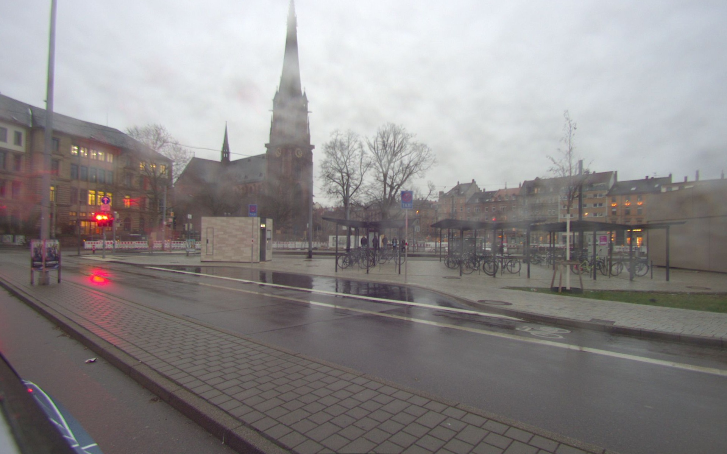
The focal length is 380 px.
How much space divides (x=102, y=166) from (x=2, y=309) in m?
81.8

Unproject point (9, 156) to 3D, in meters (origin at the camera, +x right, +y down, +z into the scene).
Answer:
(-56.32, -10.80, 61.03)

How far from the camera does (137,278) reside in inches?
559

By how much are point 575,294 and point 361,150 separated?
57799 mm

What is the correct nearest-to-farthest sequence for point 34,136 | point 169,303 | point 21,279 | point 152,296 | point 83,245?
point 152,296 < point 21,279 < point 169,303 < point 83,245 < point 34,136

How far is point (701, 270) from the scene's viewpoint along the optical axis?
20.9m

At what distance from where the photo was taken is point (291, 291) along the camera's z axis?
37.7ft

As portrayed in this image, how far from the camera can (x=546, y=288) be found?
545 inches

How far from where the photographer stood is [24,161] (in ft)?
208

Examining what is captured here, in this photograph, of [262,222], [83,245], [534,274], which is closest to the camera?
[534,274]

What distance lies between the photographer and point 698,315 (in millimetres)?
7784

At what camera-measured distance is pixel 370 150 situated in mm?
67559

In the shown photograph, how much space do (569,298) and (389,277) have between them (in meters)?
7.71

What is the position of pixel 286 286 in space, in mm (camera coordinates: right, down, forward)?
(-2383, 1976, 12588)

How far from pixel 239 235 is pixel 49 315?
16.8 m

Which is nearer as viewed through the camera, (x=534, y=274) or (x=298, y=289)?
(x=298, y=289)

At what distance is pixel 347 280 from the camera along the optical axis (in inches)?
567

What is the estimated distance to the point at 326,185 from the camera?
2471 inches

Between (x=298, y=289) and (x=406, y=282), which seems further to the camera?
(x=406, y=282)

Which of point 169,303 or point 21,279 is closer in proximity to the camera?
point 21,279

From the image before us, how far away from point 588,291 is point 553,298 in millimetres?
3809

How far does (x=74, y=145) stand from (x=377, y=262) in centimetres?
7335

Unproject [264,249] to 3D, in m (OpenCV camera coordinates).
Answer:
(-6.09, 1.53, 24.63)
